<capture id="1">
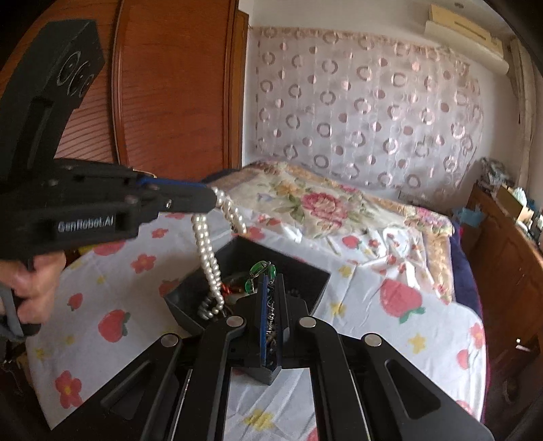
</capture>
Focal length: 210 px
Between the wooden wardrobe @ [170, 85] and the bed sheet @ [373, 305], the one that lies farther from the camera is the wooden wardrobe.
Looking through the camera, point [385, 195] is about 1.81 meters away.
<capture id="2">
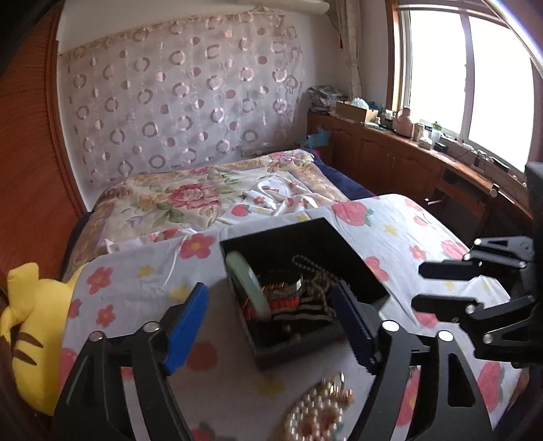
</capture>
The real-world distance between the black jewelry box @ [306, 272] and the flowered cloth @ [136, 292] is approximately 0.22 meters.
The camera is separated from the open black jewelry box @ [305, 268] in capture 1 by 0.23 meters.
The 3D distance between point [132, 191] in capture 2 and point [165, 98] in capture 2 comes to 1.05 meters.
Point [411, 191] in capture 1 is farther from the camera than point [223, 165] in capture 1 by 0.33 meters.
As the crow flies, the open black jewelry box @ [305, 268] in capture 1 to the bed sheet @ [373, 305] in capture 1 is 0.12 meters.
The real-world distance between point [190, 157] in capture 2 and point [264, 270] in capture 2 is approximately 1.89 meters.
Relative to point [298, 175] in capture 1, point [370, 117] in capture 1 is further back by 0.22 meters.
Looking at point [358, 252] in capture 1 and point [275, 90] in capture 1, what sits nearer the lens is point [358, 252] in capture 1.
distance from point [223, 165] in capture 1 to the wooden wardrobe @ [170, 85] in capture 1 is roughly 0.66 meters
